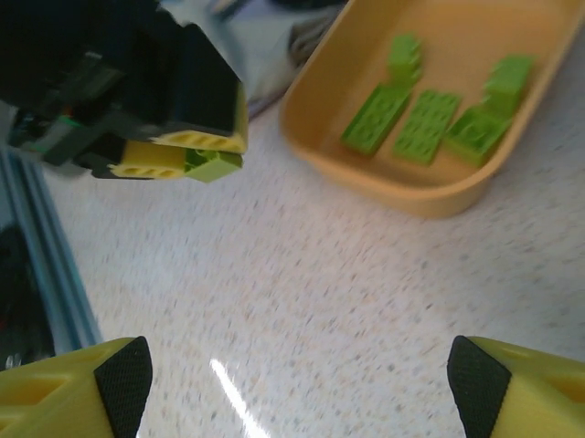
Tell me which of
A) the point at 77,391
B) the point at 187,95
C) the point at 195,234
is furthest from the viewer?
the point at 195,234

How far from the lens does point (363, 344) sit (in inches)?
9.78

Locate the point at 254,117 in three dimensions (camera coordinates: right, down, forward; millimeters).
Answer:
(-41, -110, 373)

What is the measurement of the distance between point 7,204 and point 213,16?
0.376m

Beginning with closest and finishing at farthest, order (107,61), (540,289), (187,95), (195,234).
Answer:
1. (107,61)
2. (187,95)
3. (540,289)
4. (195,234)

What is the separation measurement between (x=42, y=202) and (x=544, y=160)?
21.59 inches

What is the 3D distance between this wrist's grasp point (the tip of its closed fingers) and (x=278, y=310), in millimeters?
191

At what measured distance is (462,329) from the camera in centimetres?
23.0

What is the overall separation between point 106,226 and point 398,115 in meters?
0.323

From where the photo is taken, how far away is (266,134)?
35.9 cm

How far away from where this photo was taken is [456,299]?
238 mm

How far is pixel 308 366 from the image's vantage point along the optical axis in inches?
10.08

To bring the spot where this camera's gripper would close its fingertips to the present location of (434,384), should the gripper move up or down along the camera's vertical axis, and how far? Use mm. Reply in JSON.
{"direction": "down", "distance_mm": 68}

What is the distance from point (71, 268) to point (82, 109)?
1.015 ft

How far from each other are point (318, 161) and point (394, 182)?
7.7cm

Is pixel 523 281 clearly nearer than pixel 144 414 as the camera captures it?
Yes

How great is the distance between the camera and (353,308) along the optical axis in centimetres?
26.0

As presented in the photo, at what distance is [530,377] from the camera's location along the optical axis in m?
0.067

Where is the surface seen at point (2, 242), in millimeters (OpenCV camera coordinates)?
(-360, 24, 437)

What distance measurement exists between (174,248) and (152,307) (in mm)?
57

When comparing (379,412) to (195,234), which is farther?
(195,234)

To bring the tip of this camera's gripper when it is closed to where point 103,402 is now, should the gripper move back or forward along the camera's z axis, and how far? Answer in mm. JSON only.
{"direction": "back", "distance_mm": 21}

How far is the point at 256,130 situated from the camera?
0.366 meters

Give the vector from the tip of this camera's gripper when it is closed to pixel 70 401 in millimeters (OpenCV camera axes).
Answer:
(-40, -3, -31)

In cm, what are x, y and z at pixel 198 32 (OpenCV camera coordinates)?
(-4.6, -9.3, 17.3)

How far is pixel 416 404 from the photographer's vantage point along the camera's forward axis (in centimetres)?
22.3

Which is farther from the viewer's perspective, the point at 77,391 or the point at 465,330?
the point at 465,330
